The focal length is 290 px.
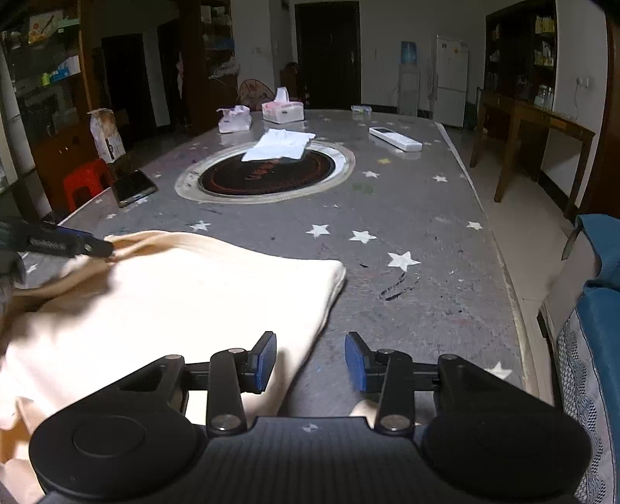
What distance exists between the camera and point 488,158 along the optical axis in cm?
252.4

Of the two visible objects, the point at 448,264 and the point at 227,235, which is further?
the point at 227,235

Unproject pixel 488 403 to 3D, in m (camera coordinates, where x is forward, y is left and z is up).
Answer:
(0.055, -0.044, -0.033)

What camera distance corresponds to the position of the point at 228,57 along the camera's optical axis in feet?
10.396

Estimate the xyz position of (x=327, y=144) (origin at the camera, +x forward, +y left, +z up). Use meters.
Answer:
(0.560, -0.036, 0.259)

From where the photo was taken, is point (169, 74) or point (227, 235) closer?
point (227, 235)

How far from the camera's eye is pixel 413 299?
0.222 metres

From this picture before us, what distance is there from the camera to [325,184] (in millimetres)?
397

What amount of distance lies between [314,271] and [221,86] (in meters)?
4.117

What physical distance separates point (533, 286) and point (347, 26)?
449.7cm

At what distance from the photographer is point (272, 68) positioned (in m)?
3.353

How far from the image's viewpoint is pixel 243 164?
1.633 ft

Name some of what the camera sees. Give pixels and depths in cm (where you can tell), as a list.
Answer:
- grey star-print table (407, 217): 31.8 cm
- white cloth (279, 145): 55.2 cm
- round dark hotplate (267, 175): 44.6 cm
- red stool (83, 182): 143.7 cm
- remote (395, 138): 53.5 cm
- blue sofa (593, 349)

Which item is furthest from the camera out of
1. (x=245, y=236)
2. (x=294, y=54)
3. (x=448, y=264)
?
(x=294, y=54)

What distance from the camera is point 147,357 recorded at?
6.59 inches

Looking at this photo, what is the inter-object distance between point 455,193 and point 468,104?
4.375 metres

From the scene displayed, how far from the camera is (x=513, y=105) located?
1.314 metres

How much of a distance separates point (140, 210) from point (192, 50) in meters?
3.763
